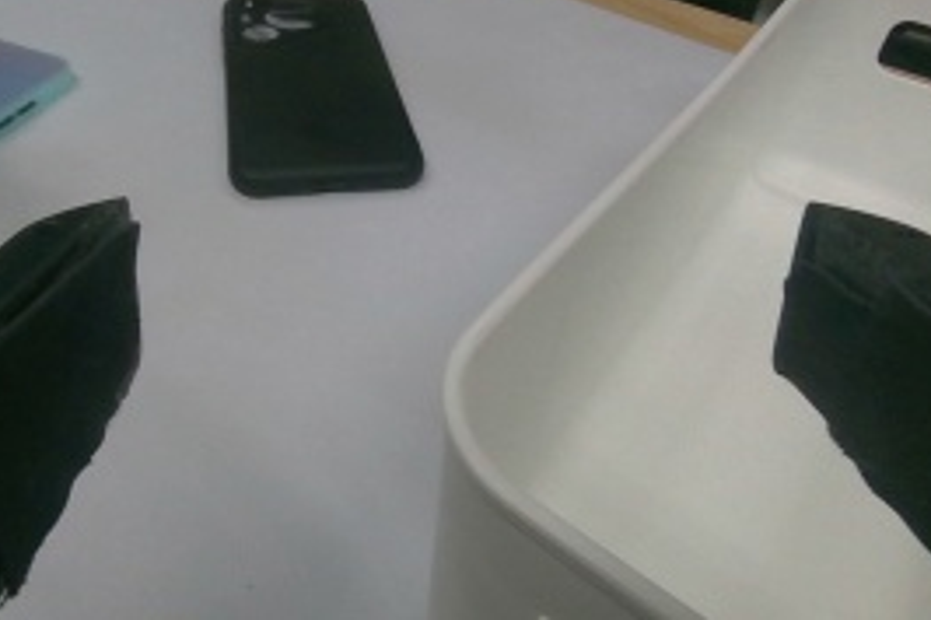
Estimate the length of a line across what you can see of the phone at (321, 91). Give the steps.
Actual size ≈ 7.6 cm
Opposite edges: (225, 95), (396, 88)
Apparent size = sqrt((396 - 225)^2 + (95 - 88)^2) = 171 px
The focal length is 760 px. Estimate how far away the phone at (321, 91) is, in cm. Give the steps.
Depth = focal length * actual size / apparent size = 760 * 7.6 / 171 = 33.8 cm
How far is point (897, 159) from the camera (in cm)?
29.8
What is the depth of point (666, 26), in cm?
47.9
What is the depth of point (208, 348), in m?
0.236
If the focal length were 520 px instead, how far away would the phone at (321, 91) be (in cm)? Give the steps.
Depth = focal length * actual size / apparent size = 520 * 7.6 / 171 = 23.1 cm
